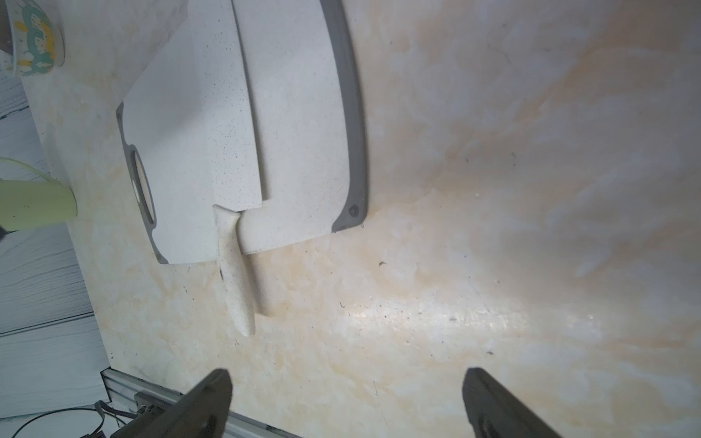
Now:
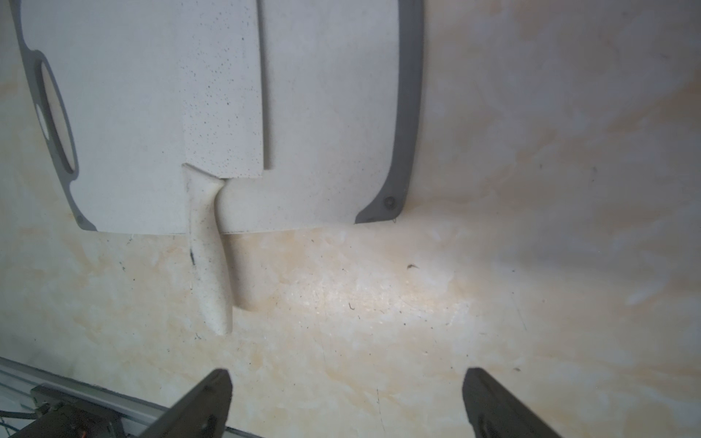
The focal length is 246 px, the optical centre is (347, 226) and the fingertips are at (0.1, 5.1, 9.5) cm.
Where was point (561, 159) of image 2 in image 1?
[483, 152]
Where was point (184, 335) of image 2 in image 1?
[228, 342]
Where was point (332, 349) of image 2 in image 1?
[332, 345]
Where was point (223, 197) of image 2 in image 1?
[241, 226]
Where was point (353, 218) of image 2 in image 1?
[330, 228]
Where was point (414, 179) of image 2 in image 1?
[371, 189]
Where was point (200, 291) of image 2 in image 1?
[228, 300]
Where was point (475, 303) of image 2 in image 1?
[439, 290]
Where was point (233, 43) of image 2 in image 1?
[235, 115]
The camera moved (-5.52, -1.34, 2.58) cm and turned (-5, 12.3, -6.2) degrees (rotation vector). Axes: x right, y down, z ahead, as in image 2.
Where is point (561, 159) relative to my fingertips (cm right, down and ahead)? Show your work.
In image 1: (483, 152)
Lens distortion: small
Corrected for the turn = (483, 152) rotated by (5, -12.3, 6.2) degrees = (431, 147)
Disparity in x = 431 - 561 = -130 px
Pixels from centre = 431 - 347 = 84 px
Depth = (focal length * move right - pixels from centre * move ahead) / disparity = (246 * (-5.52) - 84 * 2.58) / (-130) = (-1357.92 - 216.72) / (-130) = -1574.64 / (-130) = 12.1 cm
Right of the camera ~ 10.6 cm
Down from the camera ~ -3.1 cm
Offset = (right, down, depth) - fingertips = (10.6, -3.1, 12.1) - (0.1, 5.1, 9.5) = (10.5, -8.2, 2.6) cm
Between the fingers? no
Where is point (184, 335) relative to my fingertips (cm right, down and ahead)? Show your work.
In image 1: (228, 342)
Lens distortion: small
Corrected for the turn = (228, 342) rotated by (5, -12.3, 6.2) degrees = (148, 314)
Disparity in x = 148 - 184 = -36 px
Pixels from centre = 148 - 347 = -199 px
Depth = (focal length * move right - pixels from centre * move ahead) / disparity = (246 * (-5.52) - (-199) * 2.58) / (-36) = (-1357.92 - (-513.42)) / (-36) = -844.5 / (-36) = 23.5 cm
Right of the camera ~ -15.6 cm
Down from the camera ~ 9.7 cm
Offset = (right, down, depth) - fingertips = (-15.6, 9.7, 23.5) - (0.1, 5.1, 9.5) = (-15.7, 4.6, 14.0) cm
Between the fingers? no
